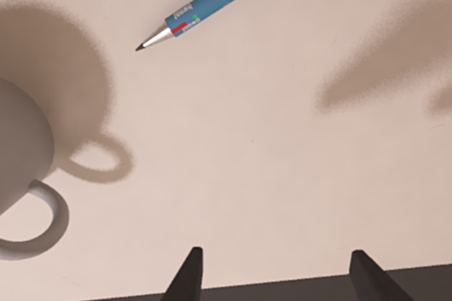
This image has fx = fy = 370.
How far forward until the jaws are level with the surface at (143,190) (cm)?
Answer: 11.4 centimetres.
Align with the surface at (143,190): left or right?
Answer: Left.
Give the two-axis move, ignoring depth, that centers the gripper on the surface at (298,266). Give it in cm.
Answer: Right 3.4 centimetres and down 9.4 centimetres.
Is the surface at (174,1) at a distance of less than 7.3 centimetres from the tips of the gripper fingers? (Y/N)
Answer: N.
